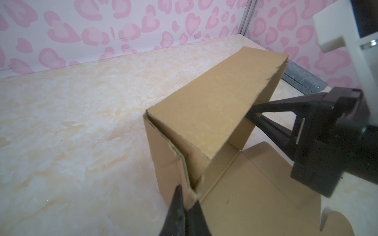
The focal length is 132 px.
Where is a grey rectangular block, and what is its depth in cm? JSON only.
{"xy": [302, 79], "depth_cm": 39.6}
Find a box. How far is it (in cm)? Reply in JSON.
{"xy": [204, 114], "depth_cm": 8.3}
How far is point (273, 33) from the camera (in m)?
0.577
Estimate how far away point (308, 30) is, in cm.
48.2
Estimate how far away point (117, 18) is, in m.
0.415
